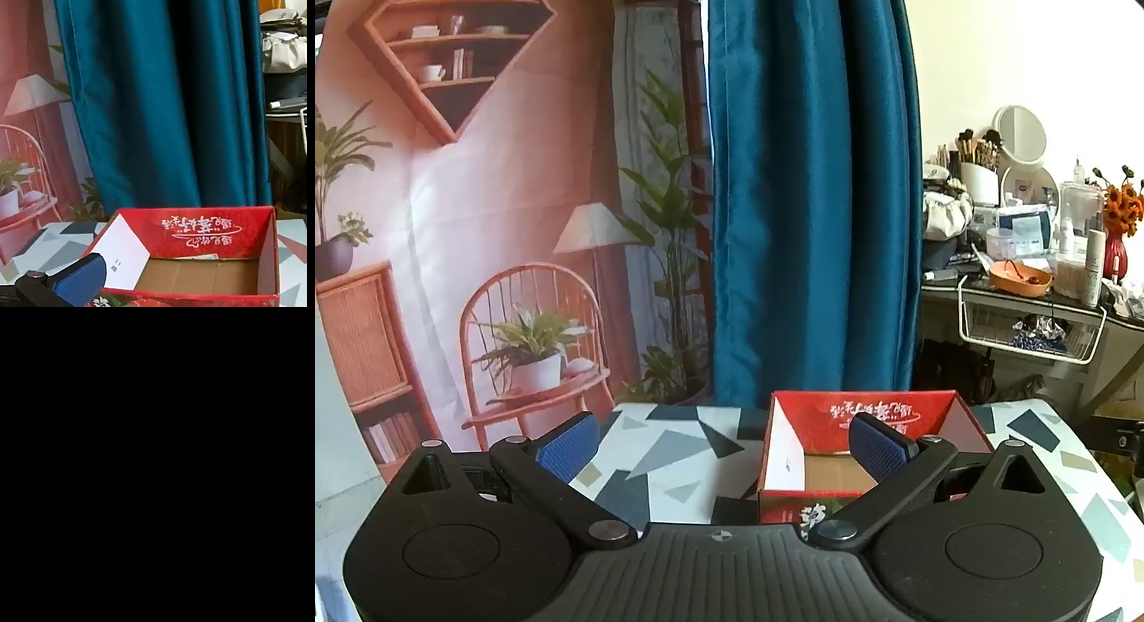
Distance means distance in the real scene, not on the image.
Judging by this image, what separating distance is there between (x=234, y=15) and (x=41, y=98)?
0.789 metres

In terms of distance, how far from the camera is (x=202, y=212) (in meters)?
0.559

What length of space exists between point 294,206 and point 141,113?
0.637 m

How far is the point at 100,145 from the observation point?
2.371 ft

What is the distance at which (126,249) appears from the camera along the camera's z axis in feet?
1.924

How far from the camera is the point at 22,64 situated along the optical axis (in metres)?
1.045

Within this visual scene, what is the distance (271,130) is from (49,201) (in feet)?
2.861

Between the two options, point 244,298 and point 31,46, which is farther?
point 31,46

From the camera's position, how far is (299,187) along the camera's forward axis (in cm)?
99.0

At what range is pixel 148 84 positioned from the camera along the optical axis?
0.611 meters

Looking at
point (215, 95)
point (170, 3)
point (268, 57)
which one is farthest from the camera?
point (268, 57)

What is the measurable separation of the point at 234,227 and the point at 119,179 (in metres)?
0.329

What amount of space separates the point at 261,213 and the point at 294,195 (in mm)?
546

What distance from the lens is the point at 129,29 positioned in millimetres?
565

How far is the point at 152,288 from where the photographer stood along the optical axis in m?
0.542

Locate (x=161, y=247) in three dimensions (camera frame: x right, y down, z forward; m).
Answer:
(0.013, 0.188, 0.610)

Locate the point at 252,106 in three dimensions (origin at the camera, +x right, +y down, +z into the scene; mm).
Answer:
(224, -112, 690)

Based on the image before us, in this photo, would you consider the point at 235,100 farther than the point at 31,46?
No

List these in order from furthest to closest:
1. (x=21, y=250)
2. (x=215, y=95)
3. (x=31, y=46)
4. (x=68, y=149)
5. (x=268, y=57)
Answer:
(x=68, y=149), (x=31, y=46), (x=21, y=250), (x=268, y=57), (x=215, y=95)

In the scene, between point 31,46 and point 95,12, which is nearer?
point 95,12

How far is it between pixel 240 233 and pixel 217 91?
29.0 cm

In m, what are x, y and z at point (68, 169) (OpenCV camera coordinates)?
(-0.341, 0.060, 1.219)

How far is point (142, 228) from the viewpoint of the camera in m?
0.612
